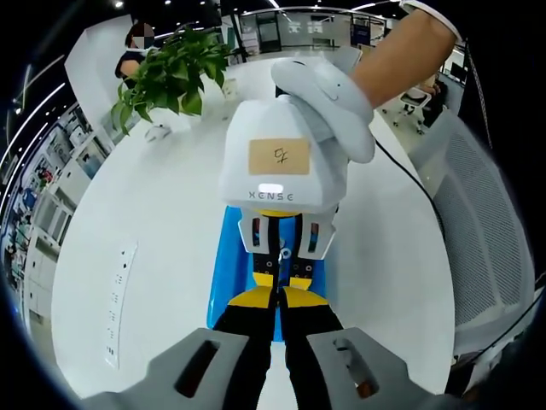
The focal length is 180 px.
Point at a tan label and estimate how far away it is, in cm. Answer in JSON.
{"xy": [281, 155], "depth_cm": 7.2}
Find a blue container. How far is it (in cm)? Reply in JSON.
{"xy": [232, 279], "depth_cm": 21.7}
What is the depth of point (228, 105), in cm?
57.1
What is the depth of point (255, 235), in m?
0.159
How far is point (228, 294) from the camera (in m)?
0.201
